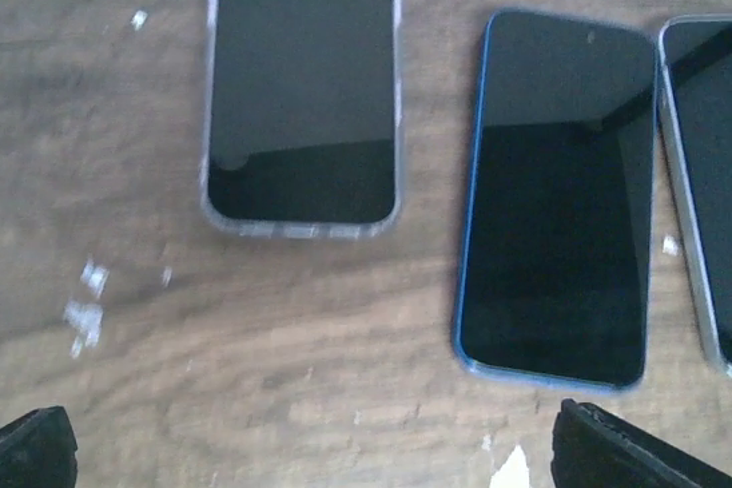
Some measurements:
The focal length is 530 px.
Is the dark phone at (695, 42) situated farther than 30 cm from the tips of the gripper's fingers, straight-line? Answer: no
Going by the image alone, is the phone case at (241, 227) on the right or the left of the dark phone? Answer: left
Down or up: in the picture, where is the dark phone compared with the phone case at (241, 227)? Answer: up
